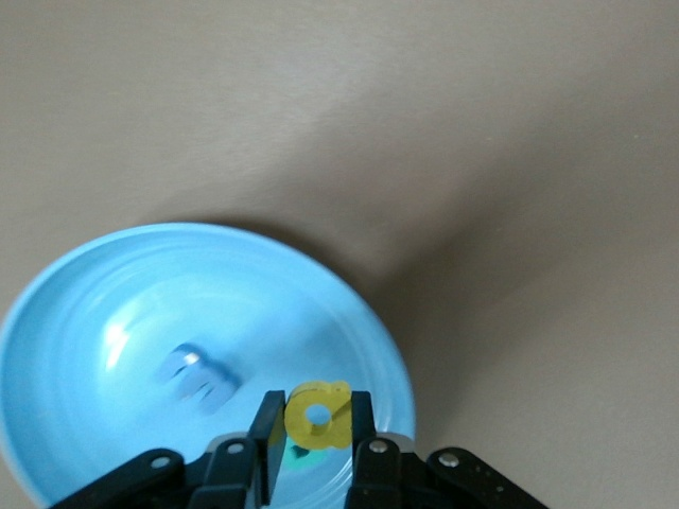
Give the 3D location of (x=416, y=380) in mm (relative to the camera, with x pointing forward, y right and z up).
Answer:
(213, 38, -63)

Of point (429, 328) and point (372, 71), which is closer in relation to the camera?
point (372, 71)

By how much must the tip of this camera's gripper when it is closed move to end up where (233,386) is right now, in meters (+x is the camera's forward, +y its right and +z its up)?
(0.042, -0.045, -0.002)

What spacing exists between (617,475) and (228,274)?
0.238m

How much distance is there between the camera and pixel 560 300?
7.95 inches

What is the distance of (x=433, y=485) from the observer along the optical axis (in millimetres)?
106

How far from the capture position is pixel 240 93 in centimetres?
18.0

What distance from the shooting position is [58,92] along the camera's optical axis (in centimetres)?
18.0

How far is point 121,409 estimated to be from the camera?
0.214 m

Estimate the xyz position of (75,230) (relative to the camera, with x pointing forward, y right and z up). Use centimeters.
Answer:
(19.6, -12.8, 1.4)

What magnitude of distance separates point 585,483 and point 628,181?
0.166 meters

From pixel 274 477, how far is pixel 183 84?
6.42 inches

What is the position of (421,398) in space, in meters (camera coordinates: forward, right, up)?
(0.216, 0.042, -0.073)

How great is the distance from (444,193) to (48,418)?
227mm

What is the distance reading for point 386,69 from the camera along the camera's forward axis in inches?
6.96

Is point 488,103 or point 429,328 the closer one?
point 488,103

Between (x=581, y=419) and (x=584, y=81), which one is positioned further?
(x=581, y=419)

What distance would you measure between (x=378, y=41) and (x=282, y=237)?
9.5 cm

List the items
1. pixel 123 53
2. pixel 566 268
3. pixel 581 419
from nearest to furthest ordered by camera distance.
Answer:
pixel 123 53 < pixel 566 268 < pixel 581 419

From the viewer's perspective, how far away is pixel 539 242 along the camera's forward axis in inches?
7.67

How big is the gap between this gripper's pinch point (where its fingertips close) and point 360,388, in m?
0.041

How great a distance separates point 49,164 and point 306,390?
0.518ft

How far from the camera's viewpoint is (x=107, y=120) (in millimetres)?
183

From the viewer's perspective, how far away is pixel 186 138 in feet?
0.605

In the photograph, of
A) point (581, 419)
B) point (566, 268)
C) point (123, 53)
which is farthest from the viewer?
point (581, 419)

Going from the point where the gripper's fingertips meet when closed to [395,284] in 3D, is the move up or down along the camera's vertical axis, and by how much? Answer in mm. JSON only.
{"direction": "up", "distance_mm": 50}

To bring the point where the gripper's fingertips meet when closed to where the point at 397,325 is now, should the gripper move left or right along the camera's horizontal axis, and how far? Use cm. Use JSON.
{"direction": "right", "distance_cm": 3.8}
